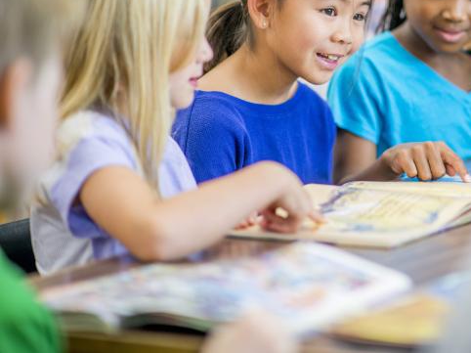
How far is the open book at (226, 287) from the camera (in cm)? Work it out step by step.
Endpoints: (46, 289), (410, 287)
True span ≈ 30.0 cm
Span in pixels = sqrt((410 - 46)^2 + (289 - 287)^2) = 364 px
Focal length ≈ 2180 px
Depth = focal length * true span / span in pixels = 2180 * 30.0 / 364 = 179.7 cm
